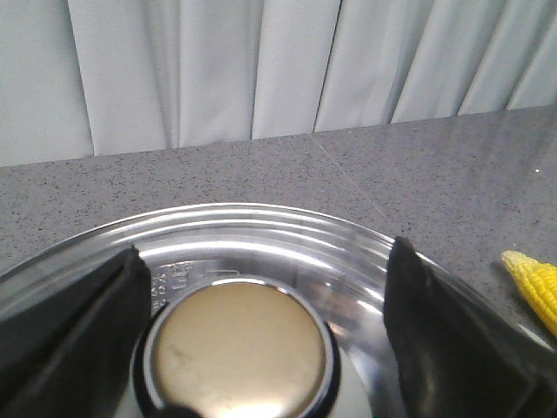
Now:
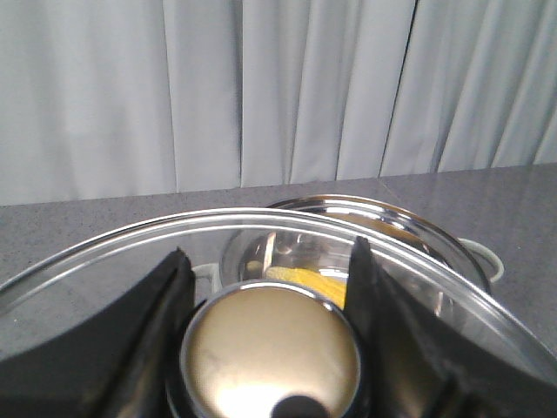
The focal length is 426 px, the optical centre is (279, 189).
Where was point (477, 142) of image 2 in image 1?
[444, 81]
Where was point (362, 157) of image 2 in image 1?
[289, 104]
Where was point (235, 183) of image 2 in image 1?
[84, 149]
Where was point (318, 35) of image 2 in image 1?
out of view
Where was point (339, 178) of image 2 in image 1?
[256, 137]
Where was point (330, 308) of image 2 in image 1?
moved
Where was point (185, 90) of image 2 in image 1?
out of view
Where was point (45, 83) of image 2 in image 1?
out of view
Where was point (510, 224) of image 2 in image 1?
[495, 204]
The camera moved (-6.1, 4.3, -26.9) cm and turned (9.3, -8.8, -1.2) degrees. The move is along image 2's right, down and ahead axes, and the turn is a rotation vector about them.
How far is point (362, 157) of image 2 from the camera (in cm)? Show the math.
Same point in image 1: (289, 104)
Lens distortion: small
Corrected for the turn = (289, 104) rotated by (-9.3, 8.8, 1.2) degrees = (356, 175)
Shift in y = 175 − 157 = 18 px
Pixels from centre = 175 − 189 = -14 px
Depth = (focal length × move down − pixels from centre × move ahead) ÷ shift = (426 × 4.3 − (-14) × (-26.9)) ÷ 18 = (1831.8 − 376.6) ÷ 18 = 1455.2 ÷ 18 = 80.8 cm
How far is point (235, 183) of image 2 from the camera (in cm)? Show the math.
Same point in image 1: (84, 149)
Lens distortion: small
Corrected for the turn = (84, 149) rotated by (-9.3, 8.8, 1.2) degrees = (159, 216)
Shift in x = 159 − 235 = -76 px
Pixels from centre = 159 − 279 = -120 px
Depth = (focal length × move right − pixels from centre × move ahead) ÷ shift = (426 × (-6.1) − (-120) × (-26.9)) ÷ (-76) = (-2598.6 − 3228) ÷ (-76) = -5826.6 ÷ (-76) = 76.7 cm
